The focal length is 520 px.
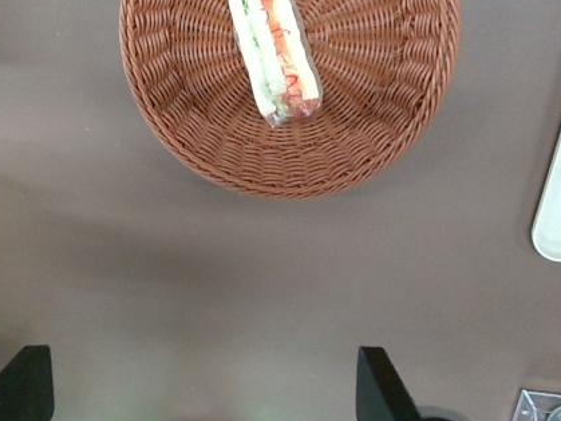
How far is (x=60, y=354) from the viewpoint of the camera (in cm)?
66.4

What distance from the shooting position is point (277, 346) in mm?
642

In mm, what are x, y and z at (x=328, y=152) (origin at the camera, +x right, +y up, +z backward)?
(47, 58, -520)

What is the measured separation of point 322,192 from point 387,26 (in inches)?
6.54

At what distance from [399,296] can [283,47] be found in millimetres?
330

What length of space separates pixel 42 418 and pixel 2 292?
0.565m

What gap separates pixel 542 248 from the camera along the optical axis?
565 millimetres

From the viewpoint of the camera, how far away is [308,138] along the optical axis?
1.732 feet

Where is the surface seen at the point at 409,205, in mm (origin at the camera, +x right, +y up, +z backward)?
(135, 5, -559)

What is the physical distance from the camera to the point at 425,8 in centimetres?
45.1

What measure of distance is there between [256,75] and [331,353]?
1.220 ft

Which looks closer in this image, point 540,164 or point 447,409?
point 540,164

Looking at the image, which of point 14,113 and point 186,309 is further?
point 186,309

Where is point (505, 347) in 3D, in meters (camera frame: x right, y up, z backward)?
(0.261, -0.159, -0.627)

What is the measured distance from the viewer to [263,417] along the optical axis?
27.17 inches

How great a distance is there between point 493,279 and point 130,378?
46.1 centimetres

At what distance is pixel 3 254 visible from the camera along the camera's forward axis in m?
0.606

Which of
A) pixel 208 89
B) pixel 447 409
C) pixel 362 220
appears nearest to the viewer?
pixel 208 89

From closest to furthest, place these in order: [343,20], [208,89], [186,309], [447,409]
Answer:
[343,20], [208,89], [186,309], [447,409]

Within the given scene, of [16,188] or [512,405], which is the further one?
[512,405]

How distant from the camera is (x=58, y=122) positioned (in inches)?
21.13

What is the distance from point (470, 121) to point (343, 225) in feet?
0.547

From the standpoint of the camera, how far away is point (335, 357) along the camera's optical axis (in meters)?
0.645
